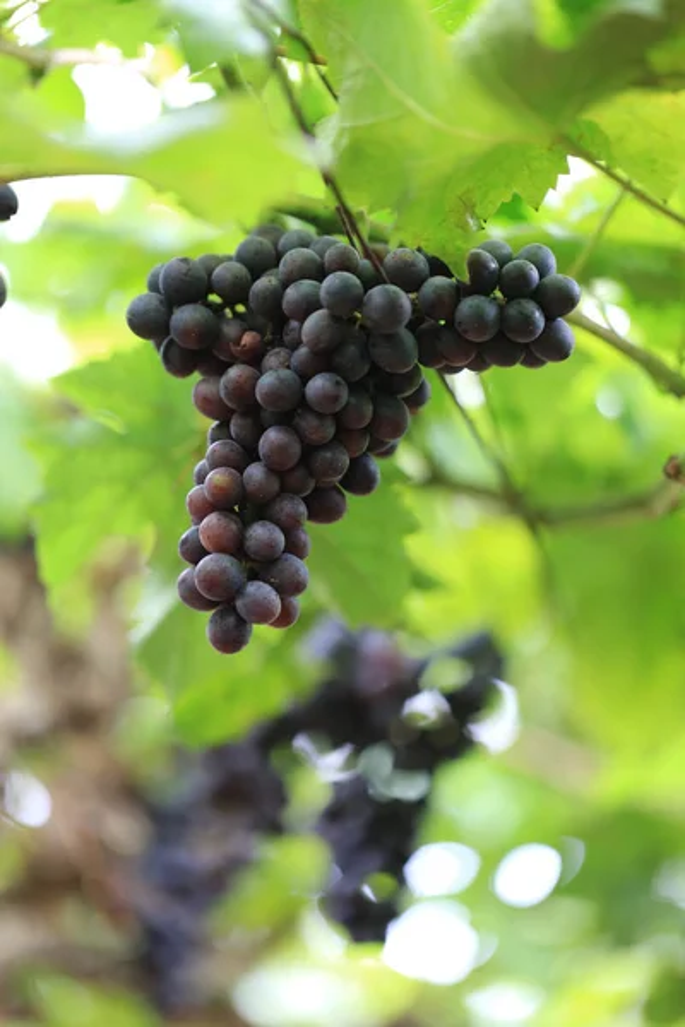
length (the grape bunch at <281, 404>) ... 6 in
